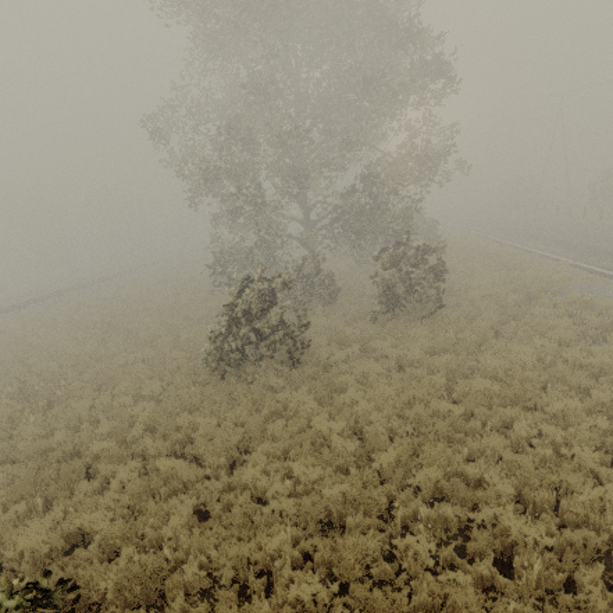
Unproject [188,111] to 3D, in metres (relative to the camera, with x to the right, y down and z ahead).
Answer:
(-6.76, -10.78, 26.03)

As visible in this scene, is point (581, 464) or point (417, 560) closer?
point (417, 560)

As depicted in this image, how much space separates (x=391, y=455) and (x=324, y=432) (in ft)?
5.38

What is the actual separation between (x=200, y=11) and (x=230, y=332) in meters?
16.9

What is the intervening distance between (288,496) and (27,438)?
8.00m

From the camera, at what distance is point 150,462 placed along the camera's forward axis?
9.29 meters

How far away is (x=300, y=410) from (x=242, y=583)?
450cm

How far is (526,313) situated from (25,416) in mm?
15880

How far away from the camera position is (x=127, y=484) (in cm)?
809

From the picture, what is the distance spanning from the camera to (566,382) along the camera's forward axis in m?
10.4

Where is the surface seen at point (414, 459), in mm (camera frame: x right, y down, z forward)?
(1899, 2738, 7773)

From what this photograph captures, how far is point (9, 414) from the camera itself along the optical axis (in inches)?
502

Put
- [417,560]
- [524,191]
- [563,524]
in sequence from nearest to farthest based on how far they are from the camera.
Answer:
[417,560], [563,524], [524,191]

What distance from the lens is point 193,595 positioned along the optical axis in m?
5.82

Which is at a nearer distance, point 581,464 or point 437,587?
point 437,587

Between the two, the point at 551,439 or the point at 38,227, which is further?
the point at 38,227

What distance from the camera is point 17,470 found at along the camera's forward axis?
9.49 metres

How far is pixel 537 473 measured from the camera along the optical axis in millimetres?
7475

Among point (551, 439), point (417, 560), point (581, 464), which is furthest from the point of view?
point (551, 439)

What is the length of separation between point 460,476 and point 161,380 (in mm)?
10014

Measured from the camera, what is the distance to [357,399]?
10367mm
